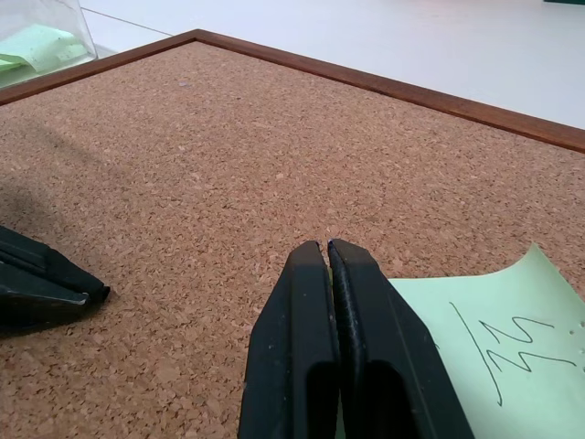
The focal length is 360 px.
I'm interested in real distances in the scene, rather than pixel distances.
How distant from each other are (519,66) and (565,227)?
174mm

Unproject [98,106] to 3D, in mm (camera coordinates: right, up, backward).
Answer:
(-110, 66, -206)

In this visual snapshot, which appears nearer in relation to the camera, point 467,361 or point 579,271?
point 467,361

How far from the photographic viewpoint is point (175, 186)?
14.8 cm

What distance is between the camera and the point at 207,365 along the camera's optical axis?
0.301 feet

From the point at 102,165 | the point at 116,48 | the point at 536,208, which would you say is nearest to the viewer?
the point at 536,208

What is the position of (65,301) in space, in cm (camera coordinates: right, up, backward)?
(-6.2, -2.3, -9.8)

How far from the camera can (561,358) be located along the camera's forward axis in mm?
90

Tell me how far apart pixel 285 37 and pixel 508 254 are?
0.265m

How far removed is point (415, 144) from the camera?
16.6cm

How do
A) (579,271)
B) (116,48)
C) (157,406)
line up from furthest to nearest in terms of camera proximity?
(116,48), (579,271), (157,406)

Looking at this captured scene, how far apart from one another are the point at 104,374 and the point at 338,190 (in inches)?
3.91

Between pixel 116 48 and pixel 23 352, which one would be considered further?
pixel 116 48

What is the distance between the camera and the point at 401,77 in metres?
0.234

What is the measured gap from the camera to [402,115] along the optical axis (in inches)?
7.34

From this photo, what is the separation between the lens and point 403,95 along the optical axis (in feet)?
0.655

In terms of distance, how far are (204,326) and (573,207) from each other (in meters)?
0.138

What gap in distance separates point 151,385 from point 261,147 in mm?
111

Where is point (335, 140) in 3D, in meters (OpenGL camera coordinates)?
(0.023, 0.037, -0.170)

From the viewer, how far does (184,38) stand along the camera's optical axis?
0.947 ft

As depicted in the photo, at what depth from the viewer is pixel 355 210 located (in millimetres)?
134

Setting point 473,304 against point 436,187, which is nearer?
point 473,304
